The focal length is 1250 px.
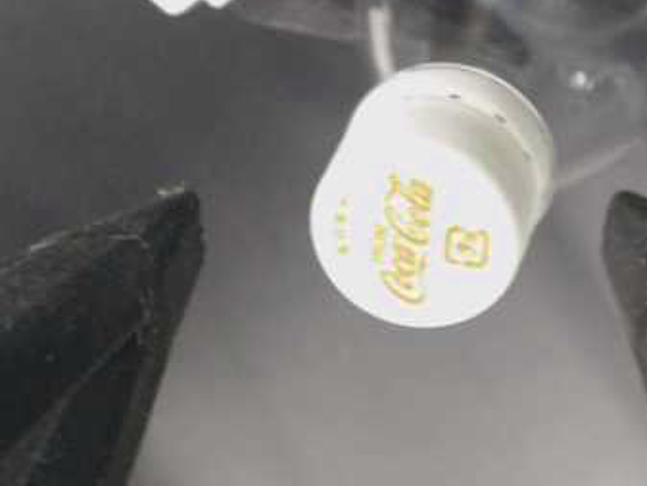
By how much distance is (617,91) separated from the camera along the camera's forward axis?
21.9cm

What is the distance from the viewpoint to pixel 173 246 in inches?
5.72

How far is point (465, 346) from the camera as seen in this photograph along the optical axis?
43.5 cm

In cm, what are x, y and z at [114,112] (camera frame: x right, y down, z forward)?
(-7.2, -4.5, 43.4)

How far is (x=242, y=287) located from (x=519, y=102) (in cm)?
27.5

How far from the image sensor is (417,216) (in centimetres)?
17.5

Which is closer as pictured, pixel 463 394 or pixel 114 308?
pixel 114 308

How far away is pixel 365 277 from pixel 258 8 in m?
0.12

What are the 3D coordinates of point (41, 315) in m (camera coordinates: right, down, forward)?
(-0.024, 0.006, 0.108)

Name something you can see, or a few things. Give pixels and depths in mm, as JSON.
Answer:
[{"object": "white cap", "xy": [431, 196], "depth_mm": 173}]

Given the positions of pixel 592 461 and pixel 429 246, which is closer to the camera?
pixel 429 246

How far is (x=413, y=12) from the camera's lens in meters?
0.23

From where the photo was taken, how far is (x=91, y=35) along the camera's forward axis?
422 millimetres

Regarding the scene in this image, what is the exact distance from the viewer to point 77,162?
44.9 cm

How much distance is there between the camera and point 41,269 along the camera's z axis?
4.73 inches

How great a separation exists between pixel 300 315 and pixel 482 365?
0.222 feet

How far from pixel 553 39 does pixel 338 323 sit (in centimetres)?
24.3

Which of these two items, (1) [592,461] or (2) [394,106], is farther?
(1) [592,461]
